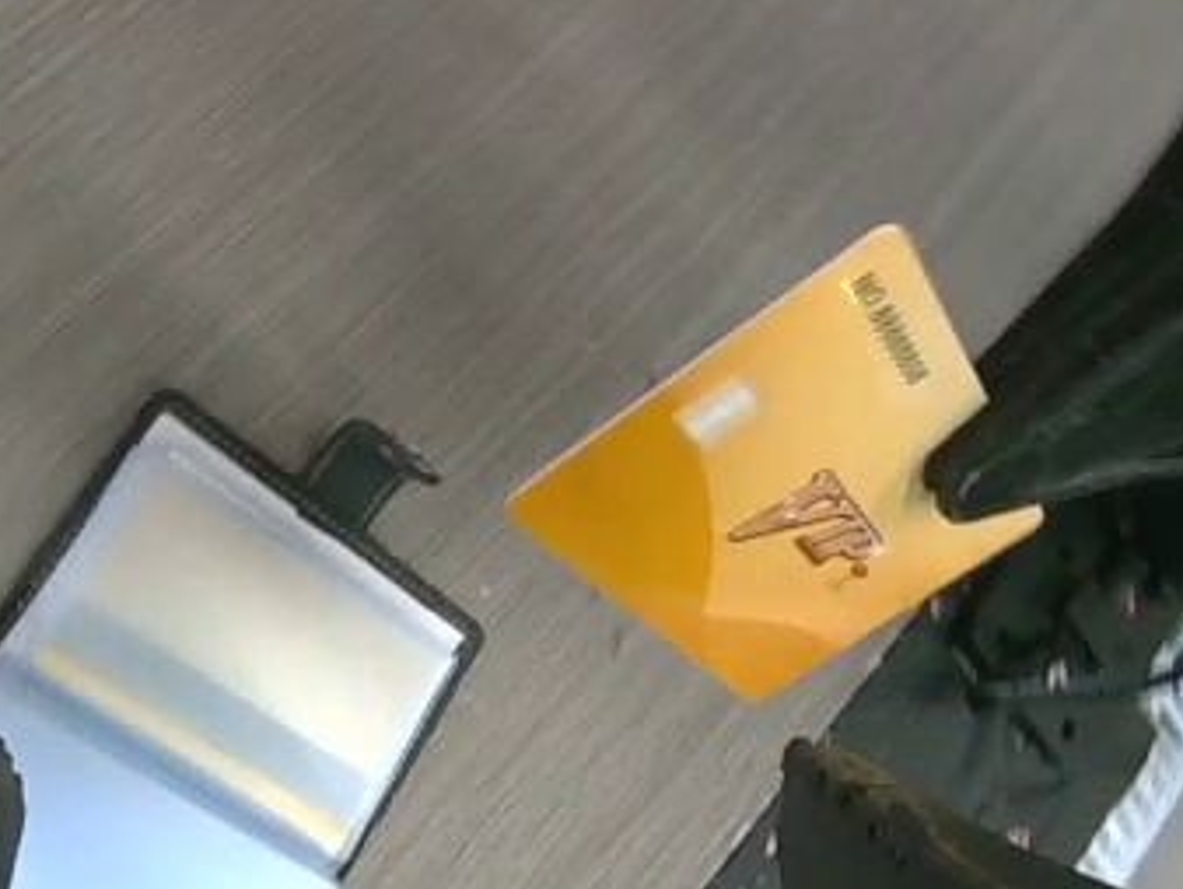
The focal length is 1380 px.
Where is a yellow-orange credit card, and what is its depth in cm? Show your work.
Location: (750, 505)
Endpoints: (635, 610), (972, 366)
Size in the image = sqrt((972 - 635)**2 + (610 - 366)**2) = 416 px
Physical size ~ 5.2 cm
Depth = focal length * physical size / size in the image = 1380 * 5.2 / 416 = 17.2 cm
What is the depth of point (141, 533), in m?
0.311
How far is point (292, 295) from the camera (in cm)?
33.9
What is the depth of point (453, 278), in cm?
35.9
